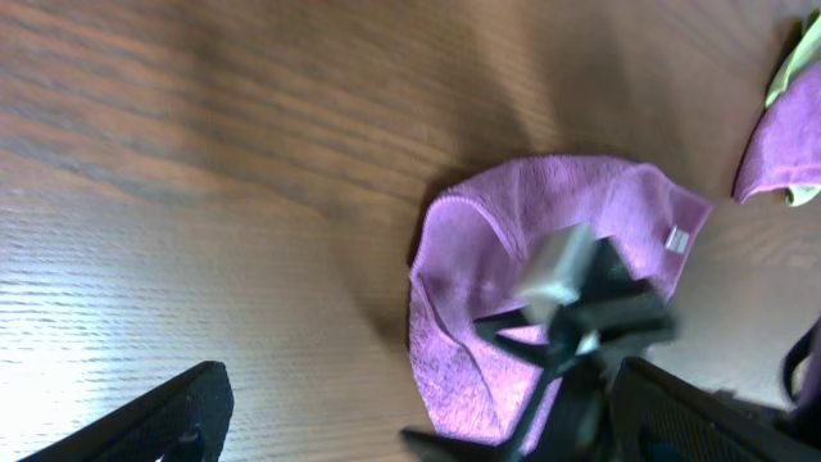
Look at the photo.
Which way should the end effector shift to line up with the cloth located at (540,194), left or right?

right

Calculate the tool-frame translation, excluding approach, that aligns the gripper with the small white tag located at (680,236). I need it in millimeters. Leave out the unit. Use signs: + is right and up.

260, -110

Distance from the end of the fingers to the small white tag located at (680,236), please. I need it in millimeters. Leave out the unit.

405

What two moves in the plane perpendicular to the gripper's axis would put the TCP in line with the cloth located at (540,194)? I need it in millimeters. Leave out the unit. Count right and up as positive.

92, -36

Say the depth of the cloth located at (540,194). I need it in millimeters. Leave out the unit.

301

